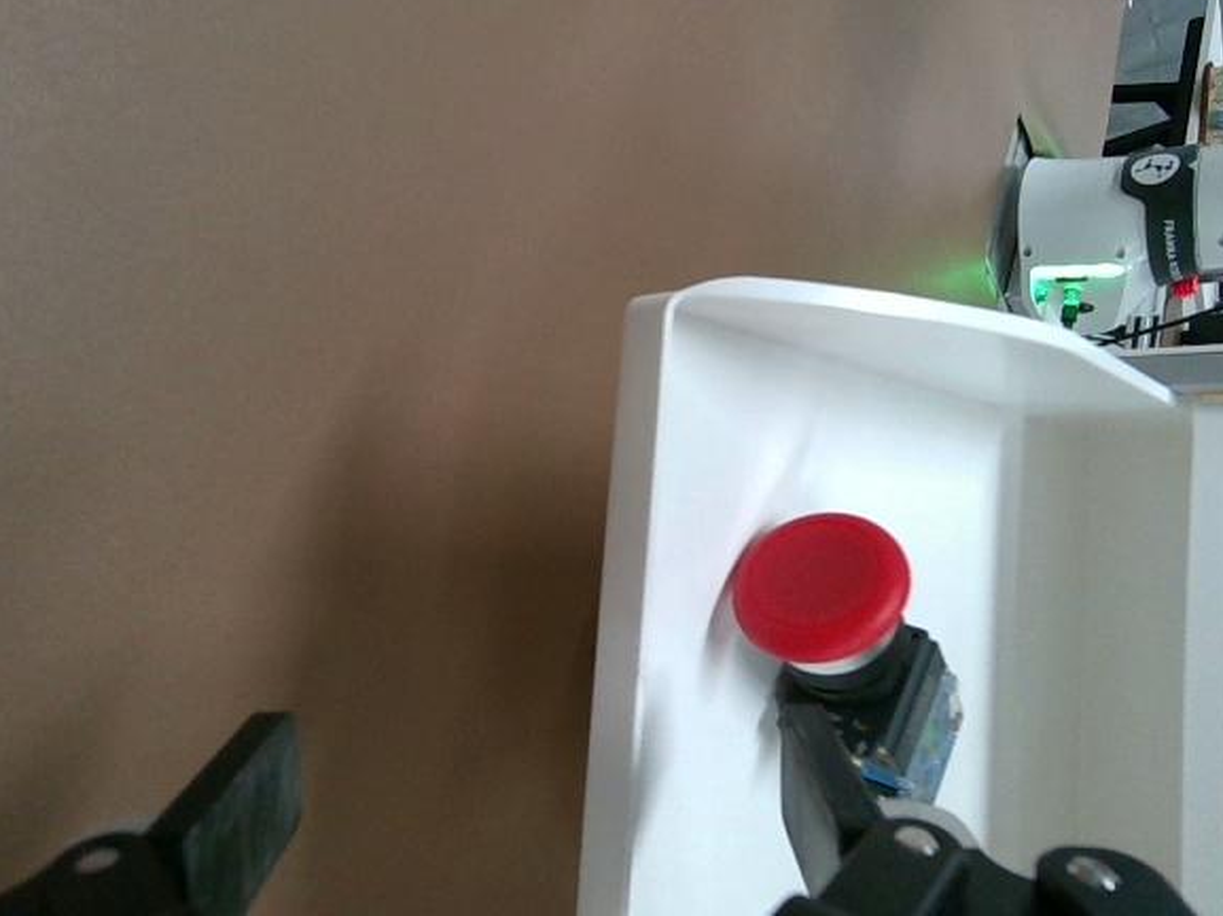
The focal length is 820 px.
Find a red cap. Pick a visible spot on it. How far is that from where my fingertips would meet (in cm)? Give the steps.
Where the fingertips would meet: at (544, 726), depth ≈ 16.4 cm
Red cap: at (823, 586), depth ≈ 19.8 cm
Forward = object depth - fingertip depth = 19.8 - 16.4 = 3.4 cm
Right of the fingertips ≈ 6.5 cm
Down from the fingertips ≈ -2.1 cm
Straight-line distance = sqrt(forward^2 + right^2 + down^2) = sqrt(3.4^2 + 6.5^2 + (-2.1)^2) = 7.6 cm
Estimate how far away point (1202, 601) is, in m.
0.250
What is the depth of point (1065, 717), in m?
0.299
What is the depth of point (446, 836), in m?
0.309
